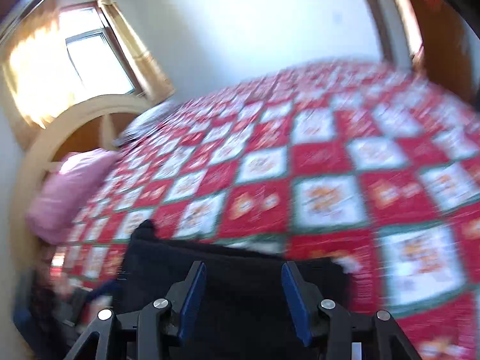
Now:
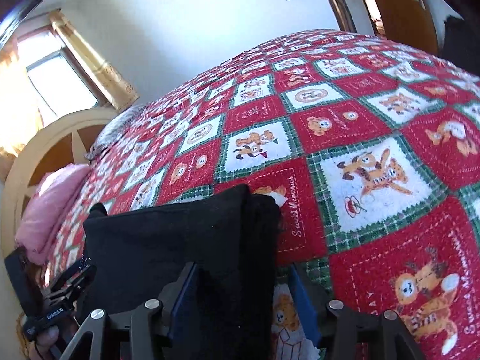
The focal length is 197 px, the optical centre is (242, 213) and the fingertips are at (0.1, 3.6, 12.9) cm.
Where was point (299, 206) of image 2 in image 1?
[370, 277]
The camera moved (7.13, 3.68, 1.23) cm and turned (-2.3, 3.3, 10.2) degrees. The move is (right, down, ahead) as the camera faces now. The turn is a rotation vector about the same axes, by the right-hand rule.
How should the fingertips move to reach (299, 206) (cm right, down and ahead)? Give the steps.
Match in image 1: (370, 277)
Lens distortion: too large to triangulate
Depth by eye ≈ 14.1 cm
Right of the camera ≈ 4.2 cm
Down from the camera ≈ -0.6 cm
From the fingertips = (right, down, depth) - fingertips = (4.2, -0.6, 14.1) - (0.1, 3.6, 12.9) = (4.1, -4.2, 1.2) cm
Between the fingers? no
